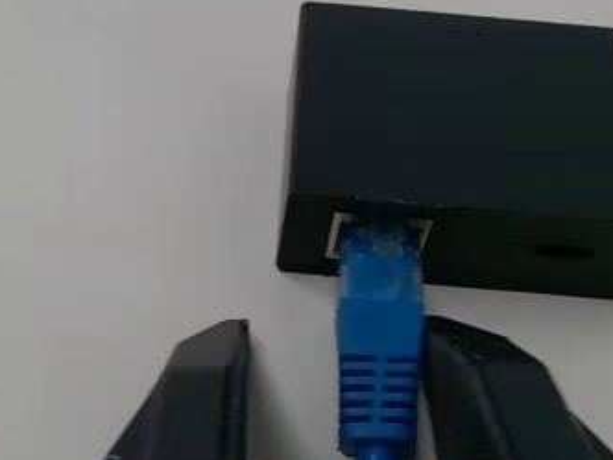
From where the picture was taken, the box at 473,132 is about 11cm away.
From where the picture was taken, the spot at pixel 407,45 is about 11cm away.
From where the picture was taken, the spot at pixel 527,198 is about 10cm away.
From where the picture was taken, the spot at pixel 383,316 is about 9cm away.
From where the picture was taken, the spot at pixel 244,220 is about 11cm away.
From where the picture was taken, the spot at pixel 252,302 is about 11cm away.
